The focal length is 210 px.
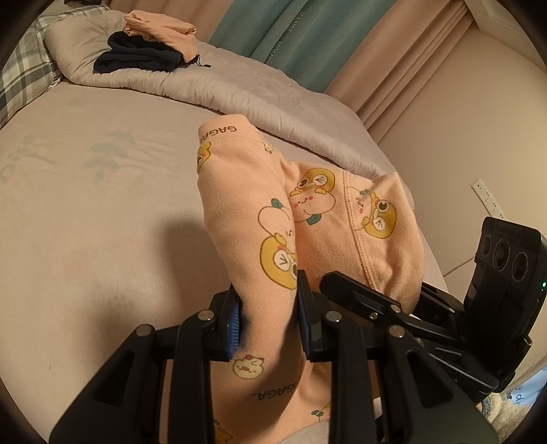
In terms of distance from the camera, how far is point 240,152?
0.12 metres

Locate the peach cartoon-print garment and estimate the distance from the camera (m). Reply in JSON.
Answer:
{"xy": [308, 219], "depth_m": 0.150}

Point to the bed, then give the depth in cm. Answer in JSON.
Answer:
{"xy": [103, 205], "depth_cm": 18.5}

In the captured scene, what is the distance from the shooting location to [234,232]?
97 mm

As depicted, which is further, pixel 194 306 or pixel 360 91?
pixel 360 91

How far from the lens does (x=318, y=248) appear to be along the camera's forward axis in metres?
0.14

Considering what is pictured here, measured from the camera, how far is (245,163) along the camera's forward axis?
4.55 inches

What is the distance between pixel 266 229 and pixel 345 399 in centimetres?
7.9

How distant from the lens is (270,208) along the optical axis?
10.8 centimetres

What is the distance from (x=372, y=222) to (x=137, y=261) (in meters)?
0.21

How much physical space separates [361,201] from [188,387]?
156mm

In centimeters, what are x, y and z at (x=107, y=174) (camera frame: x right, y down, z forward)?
(-21.7, -7.2, 20.9)

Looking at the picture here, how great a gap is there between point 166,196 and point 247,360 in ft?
0.75

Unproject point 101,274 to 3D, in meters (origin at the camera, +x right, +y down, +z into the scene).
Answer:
(-0.161, 0.044, 0.146)

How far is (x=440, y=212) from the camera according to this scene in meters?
1.00

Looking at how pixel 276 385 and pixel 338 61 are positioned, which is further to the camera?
pixel 338 61

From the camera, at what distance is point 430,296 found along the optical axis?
119mm

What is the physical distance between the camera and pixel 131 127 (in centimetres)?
28.0
